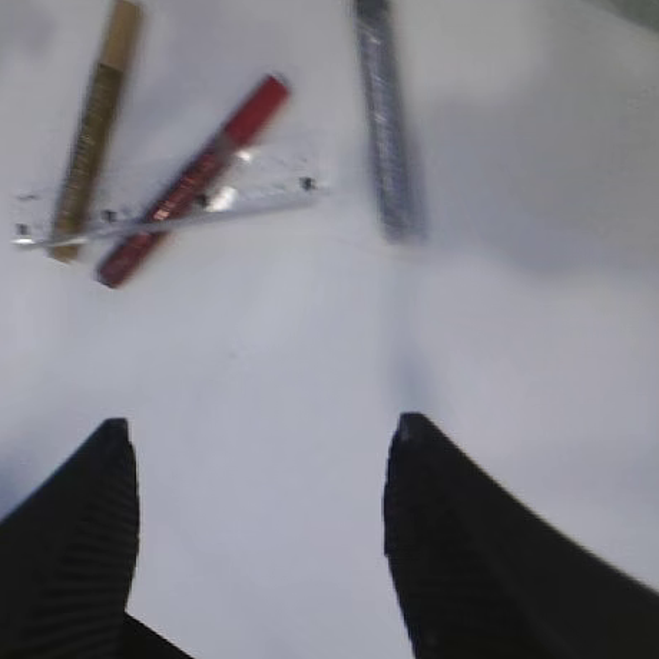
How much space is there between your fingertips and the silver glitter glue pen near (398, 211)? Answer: Approx. 19.1 centimeters.
